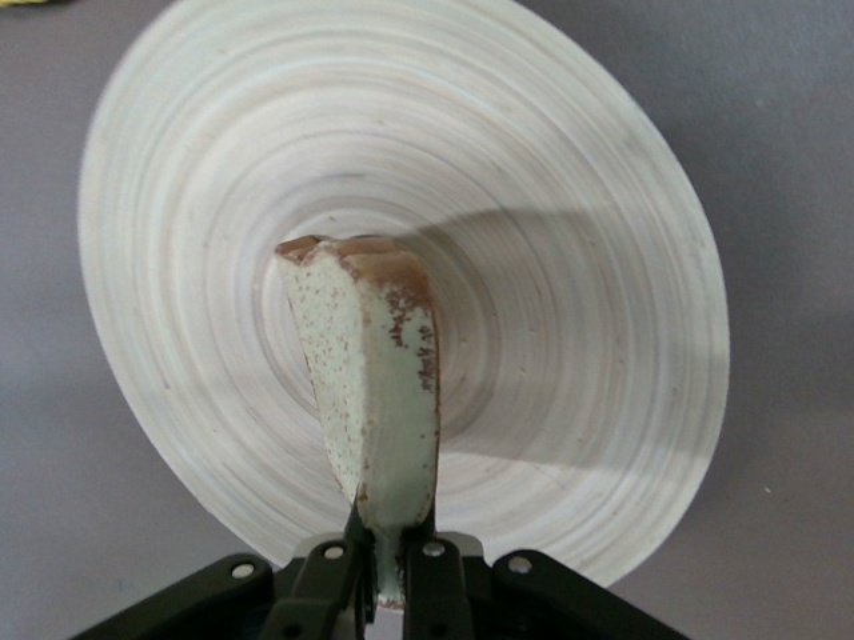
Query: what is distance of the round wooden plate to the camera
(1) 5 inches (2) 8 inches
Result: 2
